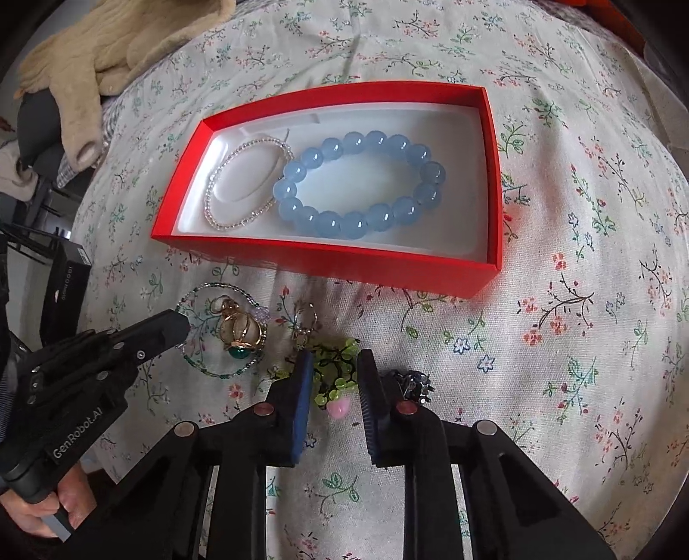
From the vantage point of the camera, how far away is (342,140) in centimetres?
12.1

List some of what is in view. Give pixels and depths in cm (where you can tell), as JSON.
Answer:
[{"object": "small earring", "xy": [301, 332], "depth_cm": 15.3}, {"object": "thin dark bead strand", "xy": [215, 288]}, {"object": "beige glove", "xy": [86, 64]}, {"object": "dark cluster ornament", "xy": [413, 383], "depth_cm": 11.6}, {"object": "clear bead bracelet", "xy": [246, 183]}, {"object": "blue bead bracelet", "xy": [356, 185]}]

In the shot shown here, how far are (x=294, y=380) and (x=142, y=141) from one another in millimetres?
401

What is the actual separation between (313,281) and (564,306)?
0.151 metres

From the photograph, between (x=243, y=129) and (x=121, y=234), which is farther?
(x=121, y=234)

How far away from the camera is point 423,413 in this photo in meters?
0.073

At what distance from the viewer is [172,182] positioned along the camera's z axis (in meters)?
0.136

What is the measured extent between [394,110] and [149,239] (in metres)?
0.231

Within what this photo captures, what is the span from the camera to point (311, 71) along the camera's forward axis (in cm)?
19.4

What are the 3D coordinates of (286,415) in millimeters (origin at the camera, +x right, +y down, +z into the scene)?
(-16, 39, 75)

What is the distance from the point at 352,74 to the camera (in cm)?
17.4

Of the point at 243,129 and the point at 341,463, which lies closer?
the point at 341,463

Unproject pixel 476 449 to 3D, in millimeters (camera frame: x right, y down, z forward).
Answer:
(40, 46, 59)

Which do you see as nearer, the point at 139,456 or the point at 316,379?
the point at 316,379

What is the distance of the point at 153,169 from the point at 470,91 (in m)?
0.316

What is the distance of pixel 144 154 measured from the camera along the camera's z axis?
0.813 ft

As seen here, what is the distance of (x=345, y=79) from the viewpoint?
174 millimetres

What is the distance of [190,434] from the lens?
2.39 inches
